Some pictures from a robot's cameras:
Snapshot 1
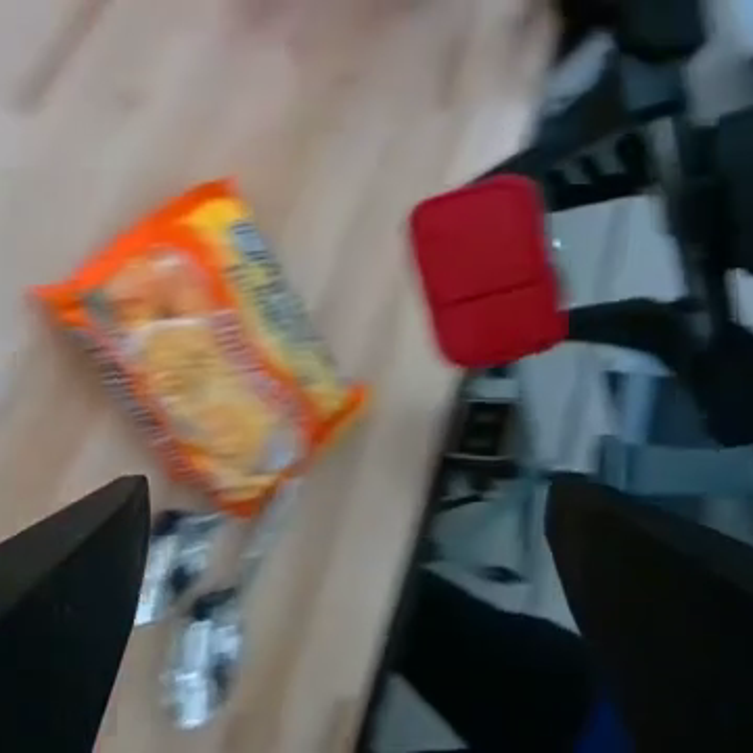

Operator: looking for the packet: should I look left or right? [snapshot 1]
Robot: left
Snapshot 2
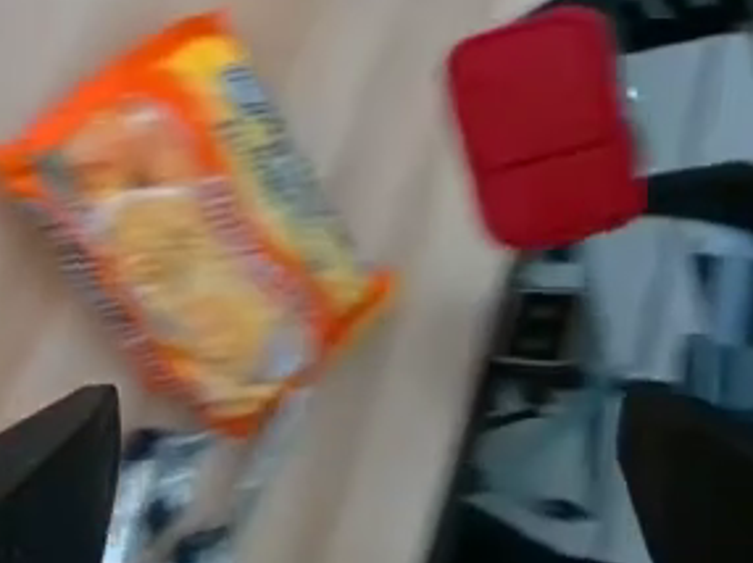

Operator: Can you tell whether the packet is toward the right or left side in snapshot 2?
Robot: left
